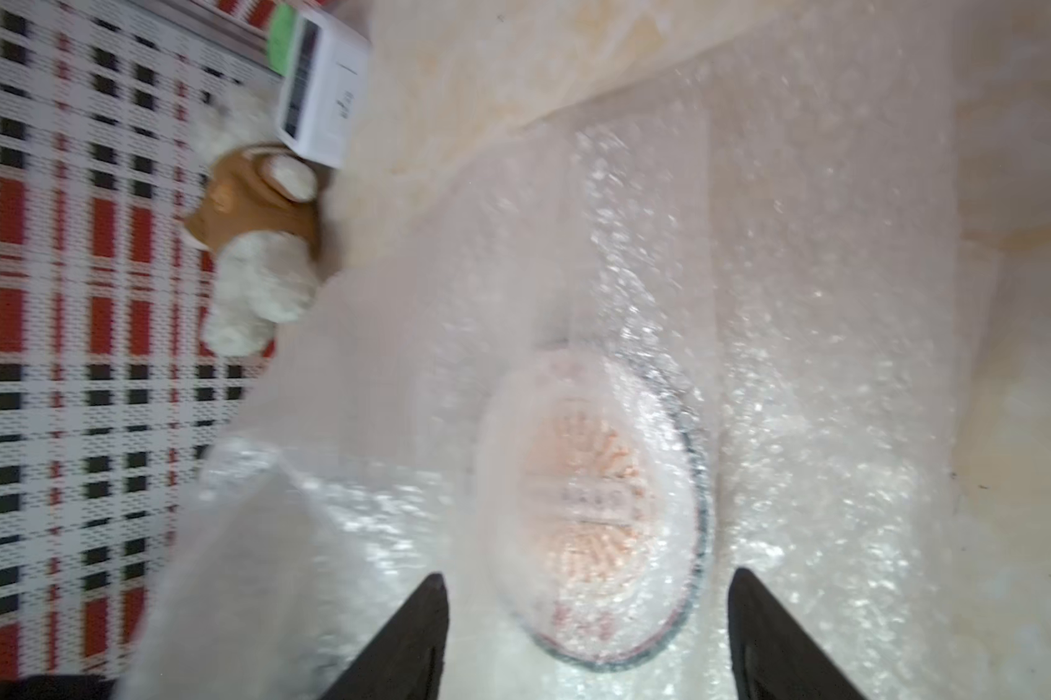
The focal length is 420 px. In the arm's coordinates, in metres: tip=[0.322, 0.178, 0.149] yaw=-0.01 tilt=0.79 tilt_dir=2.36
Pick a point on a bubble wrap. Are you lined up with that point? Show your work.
Bubble wrap: at (713, 228)
Spot straight below the gripper: (742, 491)
Error right in the picture ≈ -0.012 m
Error up in the picture ≈ 0.125 m
Picture right, in the arm's axes = (cos(yaw), sin(yaw)) = (cos(-0.01), sin(-0.01)) = (1.000, -0.010)
Picture up, in the arm's axes = (-sin(yaw), cos(yaw)) = (0.010, 1.000)
Move = error right × picture right + error up × picture up = -0.012 × (1.000, -0.010) + 0.125 × (0.010, 1.000) = (-0.011, 0.125) m
Target = tip + move = (0.322, 0.178) + (-0.011, 0.125) = (0.311, 0.303) m
Length of the move = √((-0.011)² + 0.125²) = 0.125 m
Lined up (within 0.02 m)? 0.125 ≥ 0.02, so no
